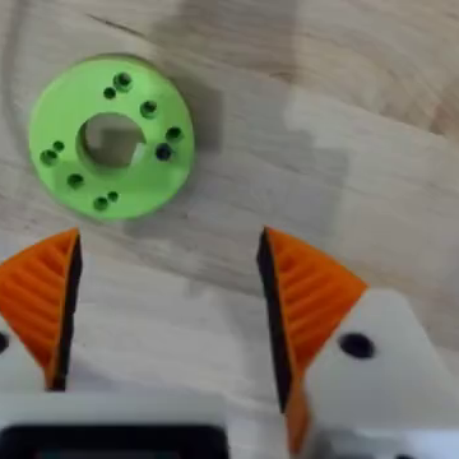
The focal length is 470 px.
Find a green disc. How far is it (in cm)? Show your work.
Location: (115, 84)
Endpoints: (29, 137), (193, 137)
Apparent size = 193 - 29 = 164 px
Actual size: about 8.6 cm
Distance from the camera = focal length * actual size / apparent size = 470 * 8.6 / 164 = 24.6 cm
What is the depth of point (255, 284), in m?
0.31
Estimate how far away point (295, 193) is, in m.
0.28
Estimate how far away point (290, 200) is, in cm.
28.6
